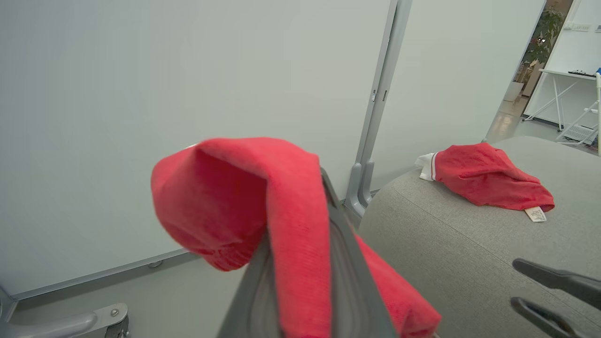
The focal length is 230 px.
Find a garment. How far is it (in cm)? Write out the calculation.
Position in the image: (474, 168)
Edge pixels: (475, 204), (501, 150)
Span in pixels = √((501 - 475)² + (204 - 150)²) = 60 px
True span ≈ 11.5 cm
Distance = focal length × true span / span in pixels = 230 × 11.5 / 60 = 44.1 cm
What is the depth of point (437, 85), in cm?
87.3
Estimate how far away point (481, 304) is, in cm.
37.1
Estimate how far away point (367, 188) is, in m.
0.913
